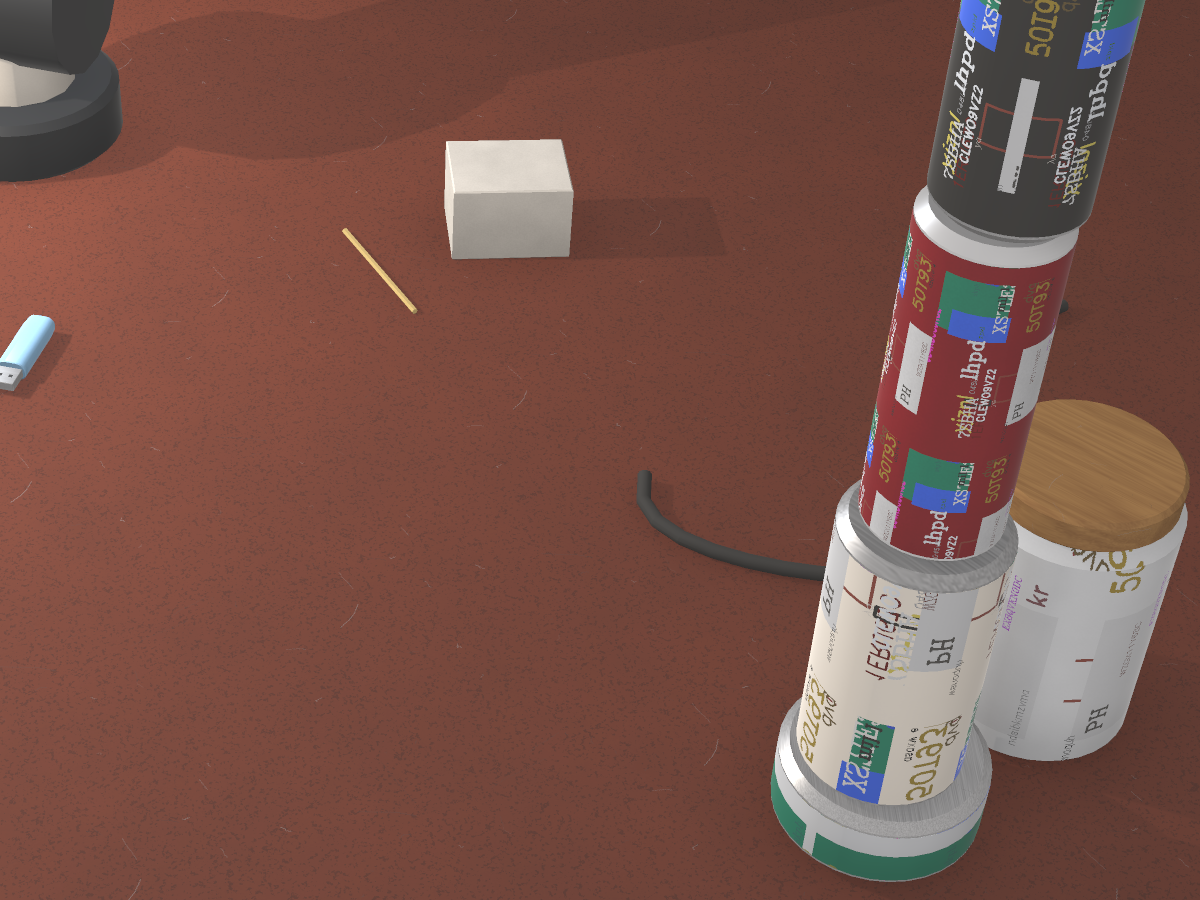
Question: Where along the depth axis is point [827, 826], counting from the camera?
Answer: About 84.5 cm.

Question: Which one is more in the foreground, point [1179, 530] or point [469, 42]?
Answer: Point [1179, 530].

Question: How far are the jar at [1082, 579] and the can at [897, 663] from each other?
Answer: About 9.7 cm.

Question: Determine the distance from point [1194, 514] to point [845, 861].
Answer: About 29.6 cm.

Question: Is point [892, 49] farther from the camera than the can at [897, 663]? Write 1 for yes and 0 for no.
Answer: 1

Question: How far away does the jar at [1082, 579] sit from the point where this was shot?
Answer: About 84.0 cm.

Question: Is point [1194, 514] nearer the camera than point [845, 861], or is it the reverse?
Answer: Point [845, 861].

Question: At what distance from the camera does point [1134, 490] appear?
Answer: About 84.3 cm.

